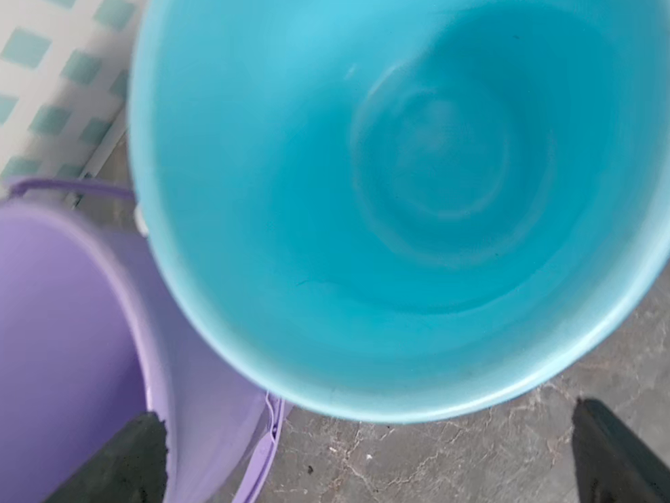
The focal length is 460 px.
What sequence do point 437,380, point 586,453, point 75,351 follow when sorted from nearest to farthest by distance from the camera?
point 586,453, point 437,380, point 75,351

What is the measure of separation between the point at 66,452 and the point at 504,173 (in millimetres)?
368

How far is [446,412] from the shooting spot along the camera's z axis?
0.149 m

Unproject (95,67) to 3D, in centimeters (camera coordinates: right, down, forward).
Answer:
(-23.9, -17.4, 45.7)

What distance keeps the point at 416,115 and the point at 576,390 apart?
0.209 m

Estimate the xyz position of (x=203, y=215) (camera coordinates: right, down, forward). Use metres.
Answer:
(-0.061, -0.017, 0.219)

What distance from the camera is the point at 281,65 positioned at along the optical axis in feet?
0.848

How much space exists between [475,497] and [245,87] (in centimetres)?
29.6

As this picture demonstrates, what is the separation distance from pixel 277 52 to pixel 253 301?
0.436 feet

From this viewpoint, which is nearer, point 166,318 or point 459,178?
point 166,318

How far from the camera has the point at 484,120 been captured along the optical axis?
0.316 meters

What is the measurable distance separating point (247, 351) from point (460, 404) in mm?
81

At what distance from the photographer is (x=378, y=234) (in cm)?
34.6

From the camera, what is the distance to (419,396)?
0.154m

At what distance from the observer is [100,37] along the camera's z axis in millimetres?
436

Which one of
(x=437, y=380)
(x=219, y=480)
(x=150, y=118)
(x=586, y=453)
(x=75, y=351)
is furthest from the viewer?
(x=75, y=351)

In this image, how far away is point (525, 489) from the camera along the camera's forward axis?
1.045ft

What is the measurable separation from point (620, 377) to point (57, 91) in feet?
1.734

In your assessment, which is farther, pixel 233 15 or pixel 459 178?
pixel 459 178

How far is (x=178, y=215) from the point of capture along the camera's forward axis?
0.208 m

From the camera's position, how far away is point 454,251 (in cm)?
32.7

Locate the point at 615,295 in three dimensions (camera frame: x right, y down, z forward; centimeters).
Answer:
(8.1, 1.1, 12.8)
